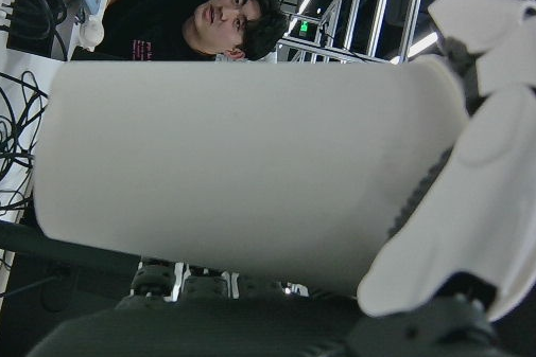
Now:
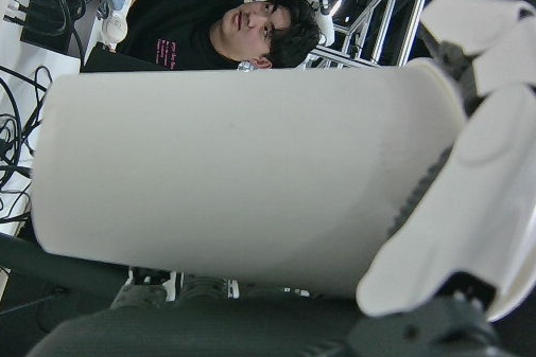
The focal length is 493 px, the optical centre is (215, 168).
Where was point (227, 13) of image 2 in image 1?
[198, 8]
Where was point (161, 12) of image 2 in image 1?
[135, 13]
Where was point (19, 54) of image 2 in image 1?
[6, 60]
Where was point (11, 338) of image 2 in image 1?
[19, 320]
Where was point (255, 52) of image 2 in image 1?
[228, 44]
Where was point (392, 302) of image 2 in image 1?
moved
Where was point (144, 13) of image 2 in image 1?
[119, 15]
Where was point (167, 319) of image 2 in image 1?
on the gripper
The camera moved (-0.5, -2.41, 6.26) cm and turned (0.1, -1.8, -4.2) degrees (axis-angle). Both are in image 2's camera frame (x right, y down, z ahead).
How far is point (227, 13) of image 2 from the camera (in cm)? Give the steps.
Match in image 1: (198, 8)
Lens distortion: small
Without the rotation = (198, 8) rotated by (-0.1, 1.8, 4.2) degrees = (225, 9)
Disparity in y = 9 − 13 = -4 px, too small to triangulate
Depth by eye ≈ 137.8 cm
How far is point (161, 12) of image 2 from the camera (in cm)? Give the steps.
Match in image 1: (135, 13)
Lens distortion: small
Without the rotation = (135, 13) rotated by (-0.1, 1.8, 4.2) degrees = (162, 10)
Disparity in y = 10 − 12 = -2 px, too small to triangulate
Depth by eye ≈ 141.5 cm
